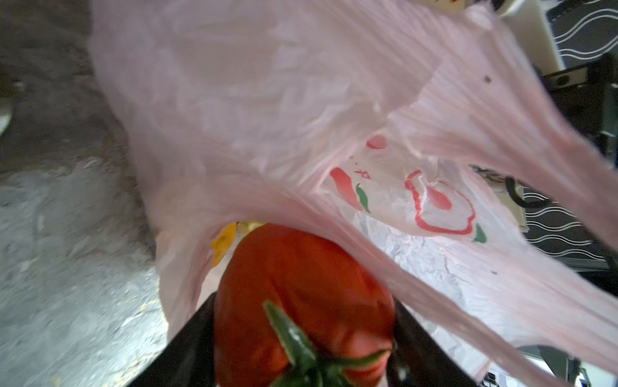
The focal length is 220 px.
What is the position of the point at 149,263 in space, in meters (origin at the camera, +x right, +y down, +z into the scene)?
(-0.139, 0.069, 0.194)

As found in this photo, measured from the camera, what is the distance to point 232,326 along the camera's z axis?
0.064m

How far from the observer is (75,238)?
0.161m

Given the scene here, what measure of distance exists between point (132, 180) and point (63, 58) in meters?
0.096

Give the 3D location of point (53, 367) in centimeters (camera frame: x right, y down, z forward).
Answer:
(-17.1, 11.9, 14.8)

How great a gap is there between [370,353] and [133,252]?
0.208 metres

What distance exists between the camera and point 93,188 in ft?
0.560

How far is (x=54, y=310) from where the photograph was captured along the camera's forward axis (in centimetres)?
15.0

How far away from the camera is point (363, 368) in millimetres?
61

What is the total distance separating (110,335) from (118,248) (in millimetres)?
63

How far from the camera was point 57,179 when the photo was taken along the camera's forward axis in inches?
6.14

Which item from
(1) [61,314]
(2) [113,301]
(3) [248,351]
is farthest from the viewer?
(2) [113,301]

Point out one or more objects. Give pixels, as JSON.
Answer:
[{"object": "tomato", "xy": [300, 278]}]

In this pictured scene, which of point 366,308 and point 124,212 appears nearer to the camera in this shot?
point 366,308

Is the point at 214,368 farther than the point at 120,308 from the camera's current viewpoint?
No

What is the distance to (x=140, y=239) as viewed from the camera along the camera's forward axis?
0.191 meters

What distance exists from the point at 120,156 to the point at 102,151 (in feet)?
0.039

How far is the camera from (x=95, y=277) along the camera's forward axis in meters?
0.167
